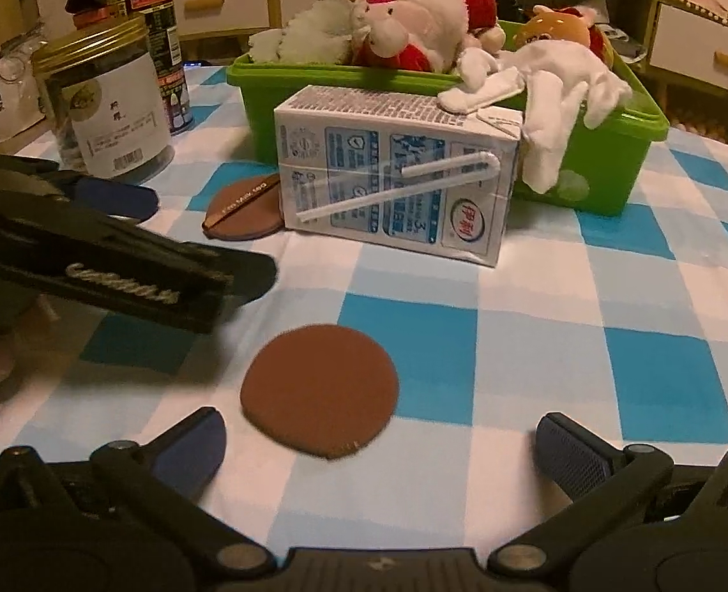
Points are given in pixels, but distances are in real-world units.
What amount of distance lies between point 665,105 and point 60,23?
1962mm

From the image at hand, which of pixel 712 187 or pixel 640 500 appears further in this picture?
pixel 712 187

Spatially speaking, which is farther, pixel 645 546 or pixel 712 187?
pixel 712 187

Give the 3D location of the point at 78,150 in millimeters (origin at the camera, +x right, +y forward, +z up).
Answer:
(-184, 255, 94)

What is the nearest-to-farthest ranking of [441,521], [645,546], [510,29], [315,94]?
[645,546] < [441,521] < [315,94] < [510,29]

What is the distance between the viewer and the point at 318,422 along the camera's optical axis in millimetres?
147

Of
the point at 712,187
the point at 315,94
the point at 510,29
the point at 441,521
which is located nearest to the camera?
the point at 441,521

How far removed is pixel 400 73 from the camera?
0.726 feet

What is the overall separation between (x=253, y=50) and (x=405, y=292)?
185mm

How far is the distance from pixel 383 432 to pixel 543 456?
5.2 centimetres

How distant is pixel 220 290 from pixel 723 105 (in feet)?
5.042

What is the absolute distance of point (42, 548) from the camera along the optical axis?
0.158ft

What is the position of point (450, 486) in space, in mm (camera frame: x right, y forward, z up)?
(26, 135, -58)

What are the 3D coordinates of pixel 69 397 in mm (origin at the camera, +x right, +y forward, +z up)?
(-119, 162, -40)

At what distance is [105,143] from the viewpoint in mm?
256

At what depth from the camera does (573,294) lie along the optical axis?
0.644 feet

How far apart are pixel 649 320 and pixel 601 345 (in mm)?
33

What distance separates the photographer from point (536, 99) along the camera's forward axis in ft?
0.603

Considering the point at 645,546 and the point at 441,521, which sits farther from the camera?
the point at 441,521

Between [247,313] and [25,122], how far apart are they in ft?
5.618

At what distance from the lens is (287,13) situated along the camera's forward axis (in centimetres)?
102.2

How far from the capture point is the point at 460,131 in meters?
0.174

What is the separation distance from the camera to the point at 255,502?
132 millimetres
